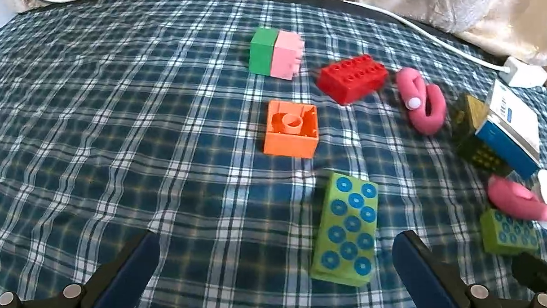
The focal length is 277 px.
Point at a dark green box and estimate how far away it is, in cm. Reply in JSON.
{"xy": [472, 133], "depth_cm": 18.1}
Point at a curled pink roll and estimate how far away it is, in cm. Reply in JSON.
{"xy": [422, 102], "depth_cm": 21.5}
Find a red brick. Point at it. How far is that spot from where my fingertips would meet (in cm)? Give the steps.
Where the fingertips would meet: pixel (274, 222), depth ≈ 13.1 cm
Red brick: pixel (353, 78), depth ≈ 21.1 cm
Ahead = object depth − fingertip depth = 21.1 − 13.1 = 8.0 cm
Right of the fingertips ≈ 6.3 cm
Down from the fingertips ≈ -9.2 cm
Distance = √(ahead² + right² + down²) = √(8.0² + 6.3² + (-9.2)²) = 13.7 cm
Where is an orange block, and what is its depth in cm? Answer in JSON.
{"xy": [291, 129], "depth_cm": 16.8}
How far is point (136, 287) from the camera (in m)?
0.079
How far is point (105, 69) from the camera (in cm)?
22.0
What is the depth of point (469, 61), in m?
0.344
